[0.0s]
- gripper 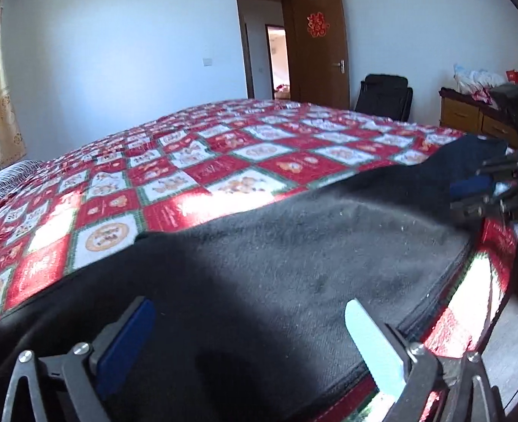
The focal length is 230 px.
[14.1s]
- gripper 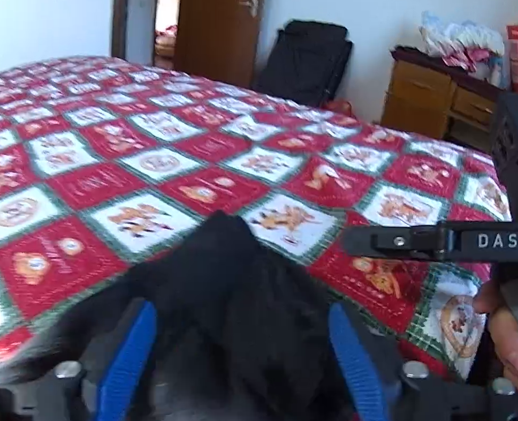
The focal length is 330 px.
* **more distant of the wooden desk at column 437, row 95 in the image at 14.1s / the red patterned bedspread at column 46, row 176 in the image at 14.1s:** the wooden desk
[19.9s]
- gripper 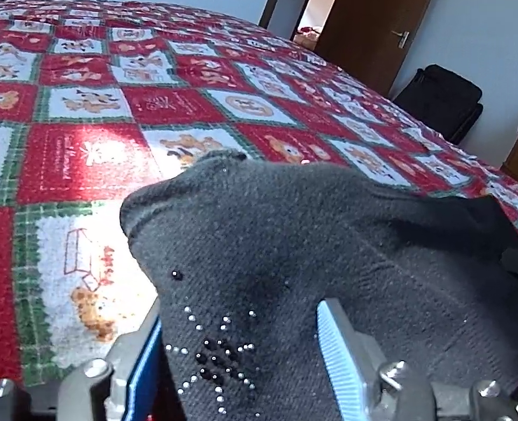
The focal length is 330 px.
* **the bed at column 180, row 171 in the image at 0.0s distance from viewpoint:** 36.9 cm
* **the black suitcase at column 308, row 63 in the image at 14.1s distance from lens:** 206.4 cm
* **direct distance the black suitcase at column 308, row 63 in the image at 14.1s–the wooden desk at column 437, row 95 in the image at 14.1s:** 103.8 cm
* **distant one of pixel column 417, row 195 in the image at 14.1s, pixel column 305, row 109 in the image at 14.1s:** pixel column 305, row 109 in the image at 14.1s
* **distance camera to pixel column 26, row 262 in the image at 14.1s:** 22.1 cm
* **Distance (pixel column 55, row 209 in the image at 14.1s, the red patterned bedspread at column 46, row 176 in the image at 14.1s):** 8.9 cm
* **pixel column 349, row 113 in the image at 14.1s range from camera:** 202.0 cm
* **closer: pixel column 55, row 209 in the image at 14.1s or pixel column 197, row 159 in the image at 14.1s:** pixel column 55, row 209 in the image at 14.1s
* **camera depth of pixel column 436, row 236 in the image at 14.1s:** 14.3 cm
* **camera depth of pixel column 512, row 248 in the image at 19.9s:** 20.2 cm
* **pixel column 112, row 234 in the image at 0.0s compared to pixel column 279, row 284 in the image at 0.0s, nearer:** pixel column 279, row 284 in the image at 0.0s
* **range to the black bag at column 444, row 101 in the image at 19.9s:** 195.7 cm
